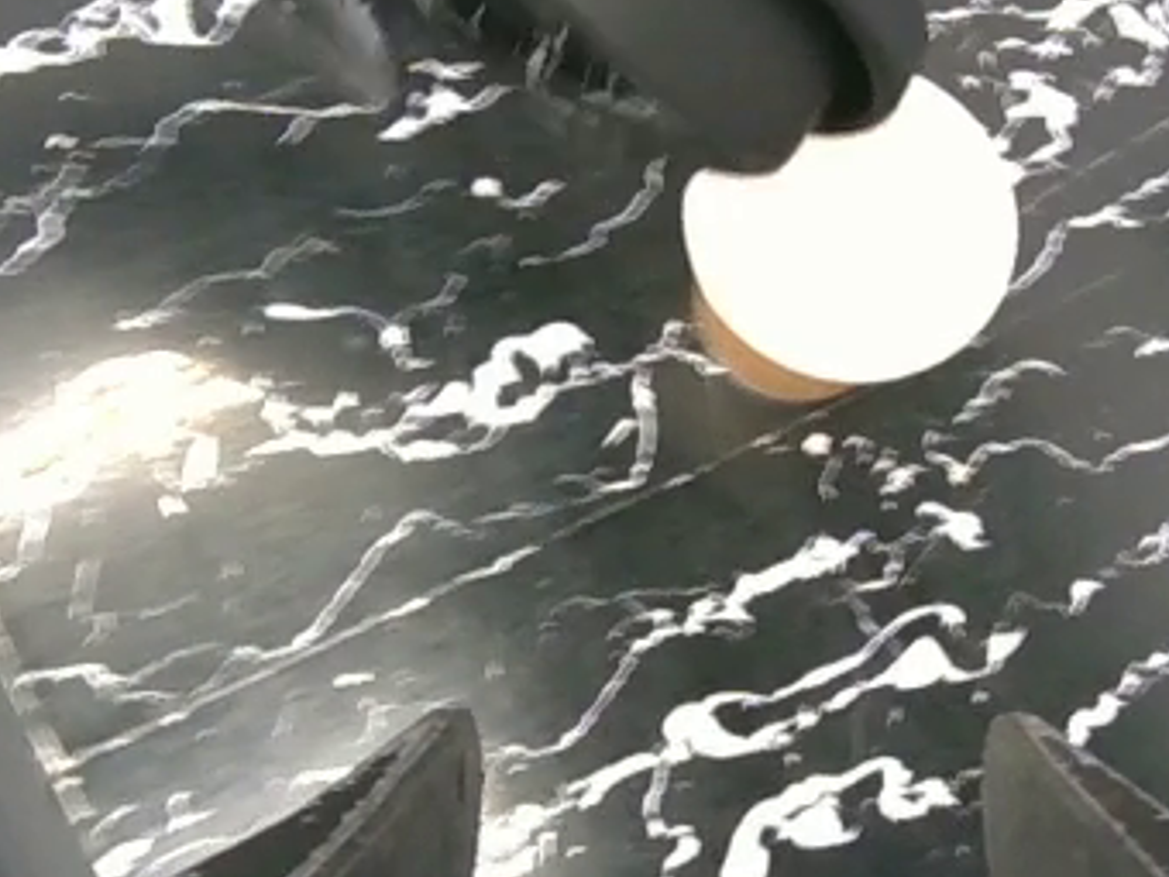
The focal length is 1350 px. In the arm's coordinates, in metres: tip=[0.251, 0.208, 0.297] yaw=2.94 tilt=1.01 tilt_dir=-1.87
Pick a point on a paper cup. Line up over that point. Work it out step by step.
Paper cup: at (847, 235)
Spot straight below the gripper: (597, 743)
Gap right in the image ≈ 0.058 m
Gap up in the image ≈ 0.133 m
Image right, in the arm's axes = (cos(yaw), sin(yaw)) = (cos(2.94), sin(2.94)) = (-0.980, 0.200)
Image up, in the arm's axes = (-sin(yaw), cos(yaw)) = (-0.200, -0.980)
Move = gap right * image right + gap up * image up = 0.058 * (-0.980, 0.200) + 0.133 * (-0.200, -0.980) = (-0.083, -0.119) m
Goal = tip + move = (0.251, 0.208) + (-0.083, -0.119) = (0.168, 0.089) m
Distance to move = sqrt((-0.083)^2 + (-0.119)^2) = 0.145 m
Lined up already (within 0.02 m)? 0.145 >= 0.02, so no
